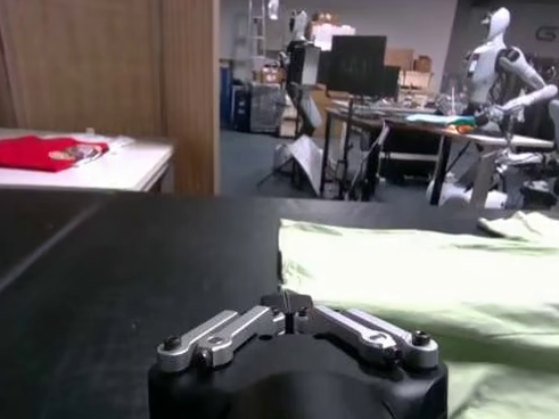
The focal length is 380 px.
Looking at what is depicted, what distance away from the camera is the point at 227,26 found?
7.31 m

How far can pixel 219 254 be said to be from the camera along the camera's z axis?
0.45 metres

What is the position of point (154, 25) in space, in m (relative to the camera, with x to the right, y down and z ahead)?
(-0.438, -0.641, 1.290)

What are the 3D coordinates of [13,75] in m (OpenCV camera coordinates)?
(-0.876, -0.439, 1.198)

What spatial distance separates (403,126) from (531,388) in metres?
2.00

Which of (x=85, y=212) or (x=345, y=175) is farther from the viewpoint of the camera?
(x=345, y=175)

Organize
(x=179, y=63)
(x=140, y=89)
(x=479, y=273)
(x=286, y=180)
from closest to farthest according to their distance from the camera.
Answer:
(x=479, y=273), (x=179, y=63), (x=140, y=89), (x=286, y=180)

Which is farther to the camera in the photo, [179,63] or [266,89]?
[266,89]

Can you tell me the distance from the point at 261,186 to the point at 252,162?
0.98 metres

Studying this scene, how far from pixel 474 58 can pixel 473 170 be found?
82.6cm

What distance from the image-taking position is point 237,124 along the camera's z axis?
7.01 meters

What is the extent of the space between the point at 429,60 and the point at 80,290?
24.559 feet

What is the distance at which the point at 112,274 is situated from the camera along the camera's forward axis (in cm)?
38.5

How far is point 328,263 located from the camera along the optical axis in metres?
0.43

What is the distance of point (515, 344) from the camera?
11.12 inches

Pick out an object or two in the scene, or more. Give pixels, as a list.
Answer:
- shirt (453, 295)

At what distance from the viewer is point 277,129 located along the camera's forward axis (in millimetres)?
6343

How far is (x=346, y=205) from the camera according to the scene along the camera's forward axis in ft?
2.12
